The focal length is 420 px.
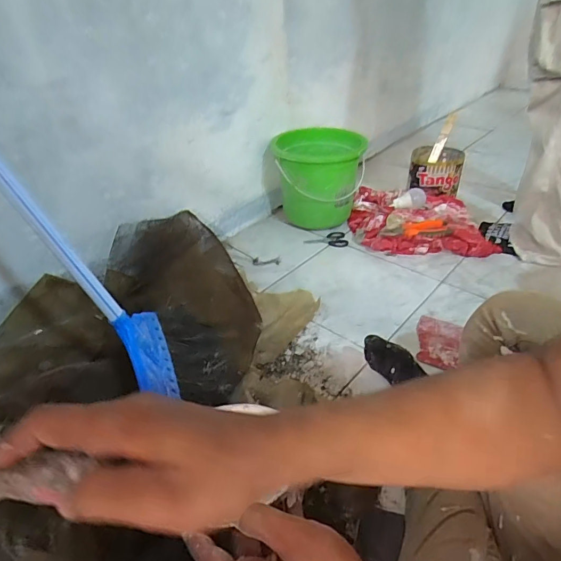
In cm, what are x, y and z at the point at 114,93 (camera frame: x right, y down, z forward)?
(-33.1, -37.4, 84.1)

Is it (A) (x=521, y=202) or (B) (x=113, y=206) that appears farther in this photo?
(A) (x=521, y=202)

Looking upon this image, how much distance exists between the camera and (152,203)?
3.187 feet

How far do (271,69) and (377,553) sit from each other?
3.762ft

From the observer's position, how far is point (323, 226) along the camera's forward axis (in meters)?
1.235

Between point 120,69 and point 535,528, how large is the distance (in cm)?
98.2

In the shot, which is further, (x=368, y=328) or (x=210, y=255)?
(x=210, y=255)

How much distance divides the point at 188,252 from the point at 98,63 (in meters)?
0.428

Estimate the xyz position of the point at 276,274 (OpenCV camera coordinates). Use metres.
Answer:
(-0.010, -0.015, 1.050)

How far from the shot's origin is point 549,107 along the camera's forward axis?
0.930 metres

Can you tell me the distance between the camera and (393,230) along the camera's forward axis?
3.755 ft

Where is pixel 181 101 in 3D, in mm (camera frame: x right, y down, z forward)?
(-225, -409, 960)

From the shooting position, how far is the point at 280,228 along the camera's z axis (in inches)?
50.36

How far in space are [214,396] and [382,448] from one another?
404mm

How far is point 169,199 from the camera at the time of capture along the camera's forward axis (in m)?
1.020

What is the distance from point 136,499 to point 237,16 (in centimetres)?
107.0

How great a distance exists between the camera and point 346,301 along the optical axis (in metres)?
0.953

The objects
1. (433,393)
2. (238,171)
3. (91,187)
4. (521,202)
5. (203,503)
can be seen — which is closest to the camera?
(203,503)

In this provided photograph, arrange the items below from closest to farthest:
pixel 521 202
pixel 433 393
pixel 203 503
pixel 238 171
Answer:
1. pixel 203 503
2. pixel 433 393
3. pixel 521 202
4. pixel 238 171

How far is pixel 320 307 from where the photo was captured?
926mm

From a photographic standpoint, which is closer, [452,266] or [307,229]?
[452,266]

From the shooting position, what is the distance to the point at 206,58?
972 millimetres

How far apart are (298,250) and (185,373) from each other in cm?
60.0
